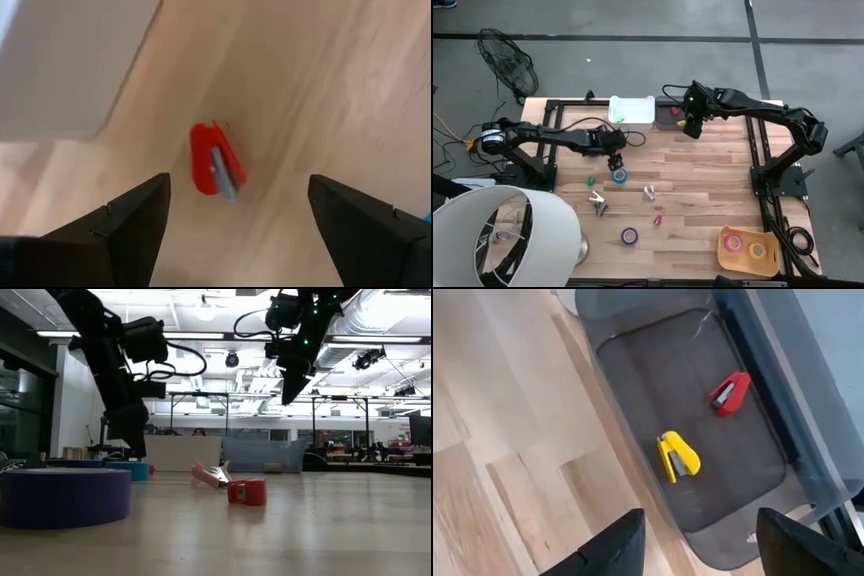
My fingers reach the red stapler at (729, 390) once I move 3 centimeters to the right, 2 centimeters up and 18 centimeters forward.
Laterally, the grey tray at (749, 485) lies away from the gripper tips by 5 centimeters to the right.
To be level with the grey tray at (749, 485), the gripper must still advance 16 centimeters.
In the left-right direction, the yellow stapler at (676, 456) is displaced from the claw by 1 centimeter to the left.
